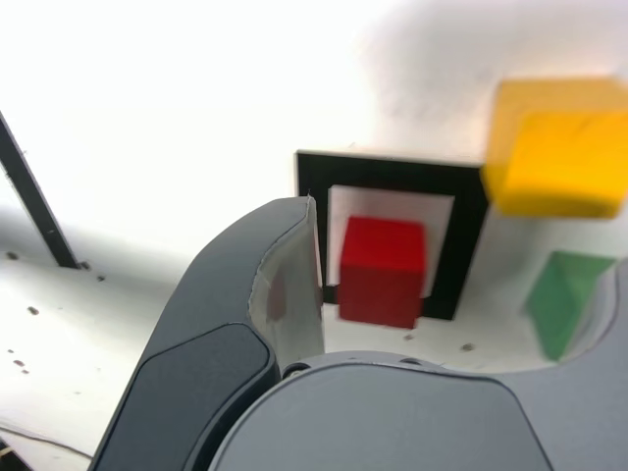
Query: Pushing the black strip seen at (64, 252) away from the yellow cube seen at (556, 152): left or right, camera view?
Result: Left.
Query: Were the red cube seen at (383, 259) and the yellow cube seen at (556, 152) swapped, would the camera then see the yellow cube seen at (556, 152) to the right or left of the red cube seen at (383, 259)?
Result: Left.
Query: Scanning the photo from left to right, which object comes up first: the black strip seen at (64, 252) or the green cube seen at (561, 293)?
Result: The black strip.
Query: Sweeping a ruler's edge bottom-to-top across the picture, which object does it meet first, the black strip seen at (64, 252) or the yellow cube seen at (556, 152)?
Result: The black strip.
